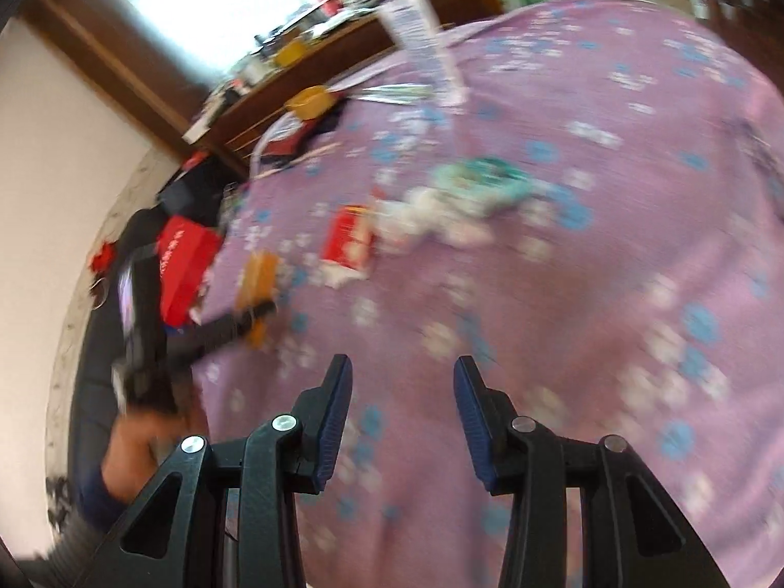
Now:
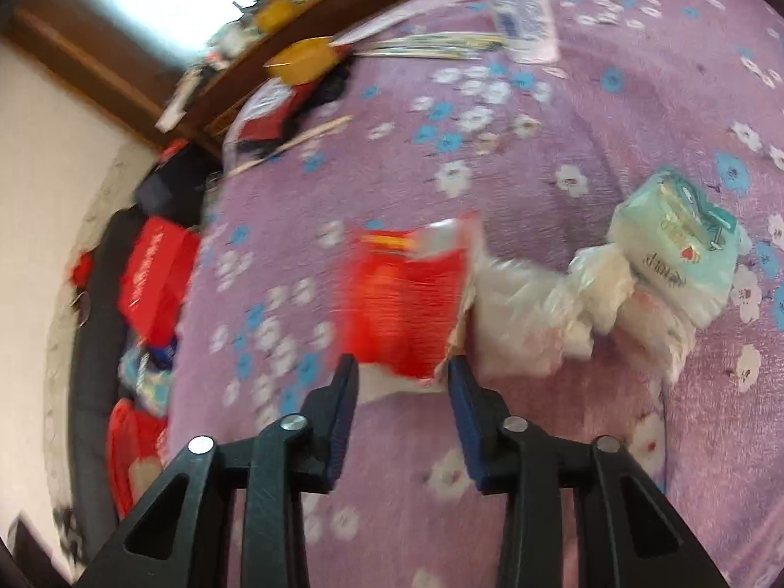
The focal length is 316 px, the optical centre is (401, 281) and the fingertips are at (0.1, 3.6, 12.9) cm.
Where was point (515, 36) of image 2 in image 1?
[435, 90]
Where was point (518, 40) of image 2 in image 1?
[436, 92]
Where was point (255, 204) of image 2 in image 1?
[274, 196]
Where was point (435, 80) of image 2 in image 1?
[391, 119]
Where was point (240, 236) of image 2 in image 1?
[262, 217]
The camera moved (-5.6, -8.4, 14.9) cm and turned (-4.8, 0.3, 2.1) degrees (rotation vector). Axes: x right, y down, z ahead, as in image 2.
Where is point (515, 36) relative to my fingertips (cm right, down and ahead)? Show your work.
In image 1: (435, 90)
Lens distortion: too large to triangulate
Estimated depth ≈ 17.6 cm
Right of the camera ≈ 8.8 cm
Down from the camera ≈ -18.9 cm
From the fingertips = (right, down, depth) − fingertips = (8.8, -18.9, 17.6) − (0.1, 3.6, 12.9) = (8.7, -22.5, 4.7) cm
Between the fingers? no
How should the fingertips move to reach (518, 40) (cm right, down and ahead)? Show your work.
In image 1: (436, 92)
Lens distortion: too large to triangulate
Estimated depth ≈ 17.8 cm
Right of the camera ≈ 9.1 cm
Down from the camera ≈ -18.6 cm
From the fingertips = (right, down, depth) − fingertips = (9.1, -18.6, 17.8) − (0.1, 3.6, 12.9) = (9.0, -22.2, 4.9) cm
Between the fingers? no
